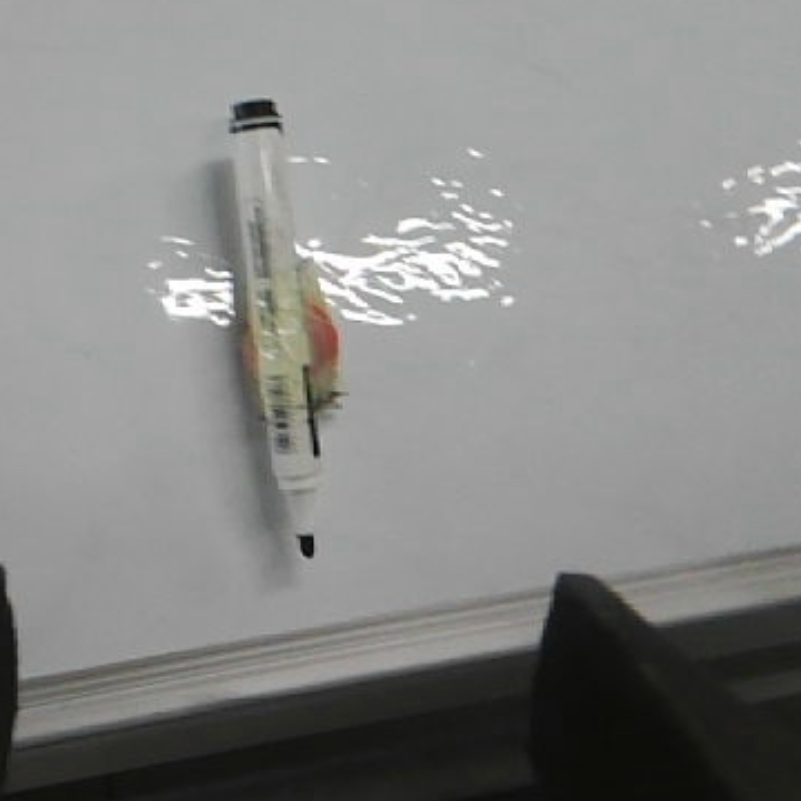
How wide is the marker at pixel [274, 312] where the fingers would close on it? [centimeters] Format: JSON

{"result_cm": 1.7}

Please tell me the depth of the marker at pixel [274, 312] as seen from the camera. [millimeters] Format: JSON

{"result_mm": 315}

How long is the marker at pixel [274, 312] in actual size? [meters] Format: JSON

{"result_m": 0.133}

